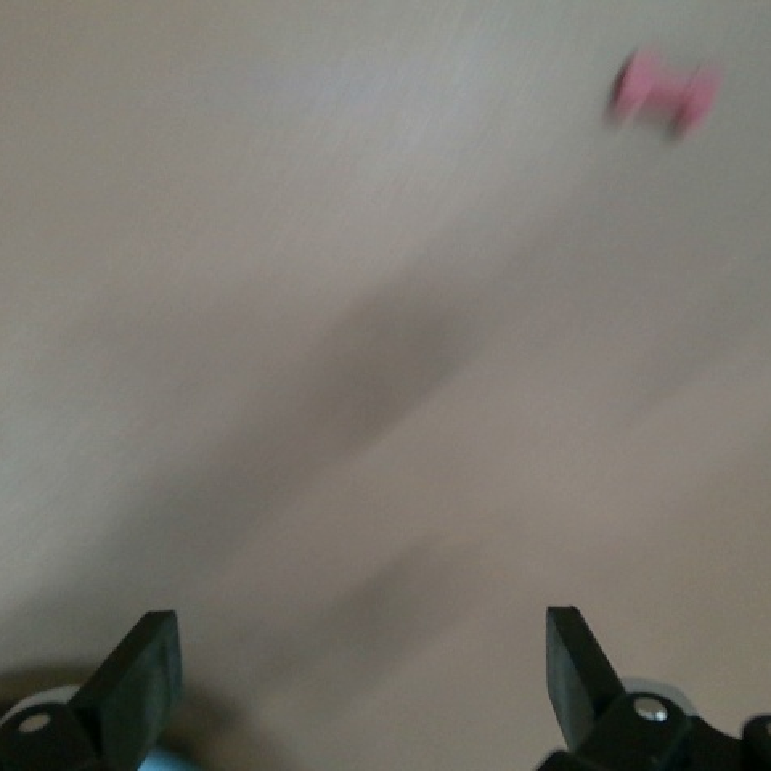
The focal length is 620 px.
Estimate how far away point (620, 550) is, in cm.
24.8
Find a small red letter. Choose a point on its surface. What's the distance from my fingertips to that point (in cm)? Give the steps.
Where the fingertips would meet: at (364, 614), depth ~ 16.4 cm
Small red letter: at (664, 92), depth ~ 21.1 cm
Forward = object depth - fingertip depth = 21.1 - 16.4 = 4.7 cm
Right of the fingertips ~ 10.0 cm
Down from the fingertips ~ -16.1 cm
Total distance = sqrt(forward**2 + right**2 + down**2) = sqrt(4.7**2 + 10.0**2 + (-16.1)**2) = 19.5 cm
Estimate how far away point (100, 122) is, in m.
0.195
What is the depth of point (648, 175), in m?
0.217
